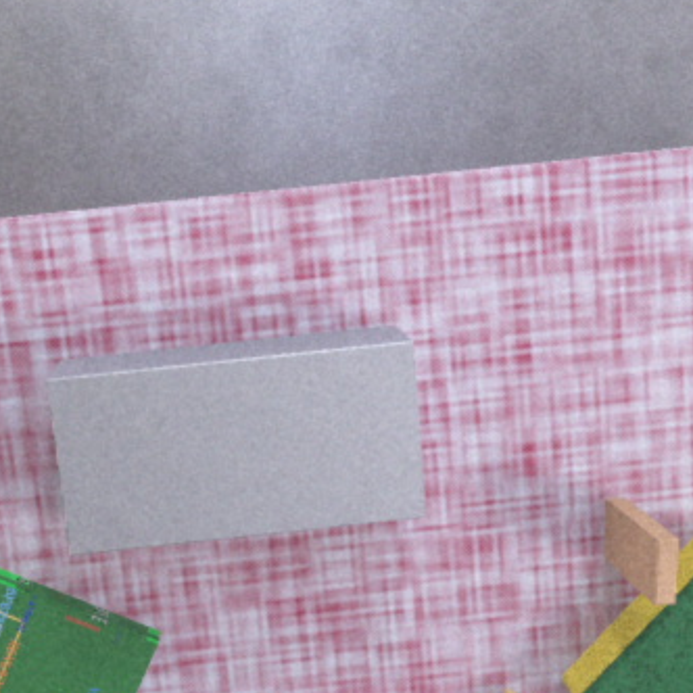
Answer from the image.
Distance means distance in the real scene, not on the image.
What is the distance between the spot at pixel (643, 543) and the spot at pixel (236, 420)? 16.4 cm.
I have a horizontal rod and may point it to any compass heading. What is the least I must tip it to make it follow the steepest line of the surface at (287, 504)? 0°.
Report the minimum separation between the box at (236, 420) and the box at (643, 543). 8.5 cm.
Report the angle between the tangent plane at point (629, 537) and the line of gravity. 0°.
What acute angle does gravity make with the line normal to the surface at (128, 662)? 0°.
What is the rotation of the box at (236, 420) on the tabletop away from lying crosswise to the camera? 5°.
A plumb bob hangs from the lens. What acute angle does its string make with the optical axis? 12°.
